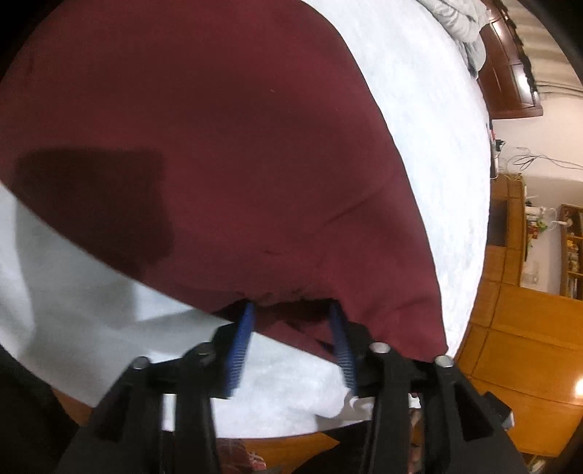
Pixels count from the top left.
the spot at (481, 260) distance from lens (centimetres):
61.0
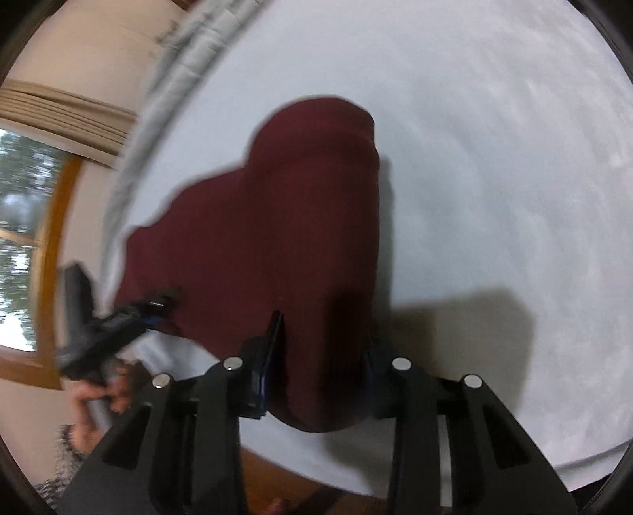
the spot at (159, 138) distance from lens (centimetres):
60.3
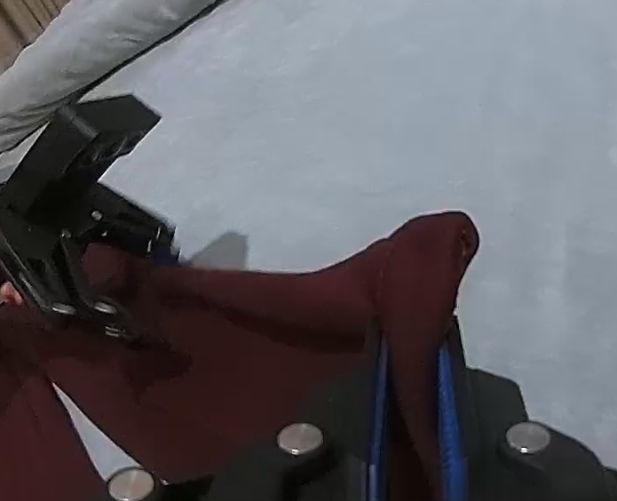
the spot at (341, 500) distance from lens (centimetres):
7.5
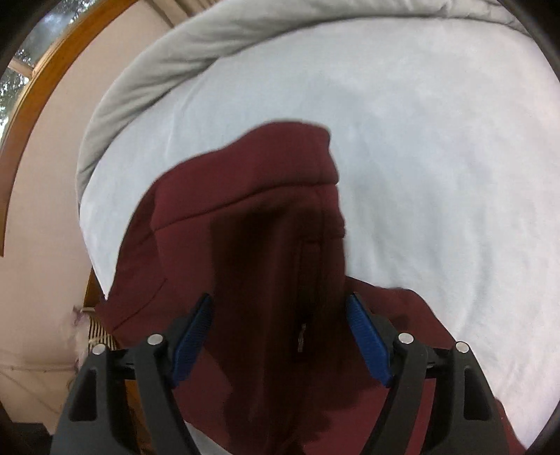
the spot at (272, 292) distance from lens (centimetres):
13.1
